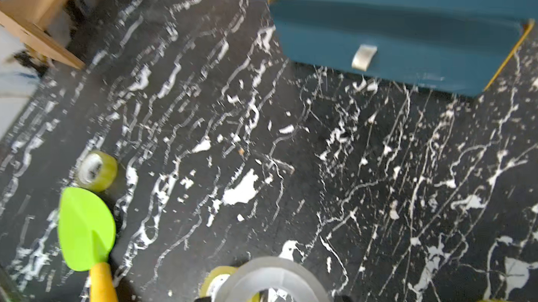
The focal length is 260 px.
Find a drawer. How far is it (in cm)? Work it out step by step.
Location: (443, 52)
Opposite edges: (279, 36), (507, 60)
Apparent size = √((507 − 279)² + (60 − 36)²) = 229 px
Real size ≈ 18.2 cm
Depth = focal length × real size / apparent size = 260 × 18.2 / 229 = 20.7 cm
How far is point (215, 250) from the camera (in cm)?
24.5
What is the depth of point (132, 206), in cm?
29.5
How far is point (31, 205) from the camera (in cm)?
35.2
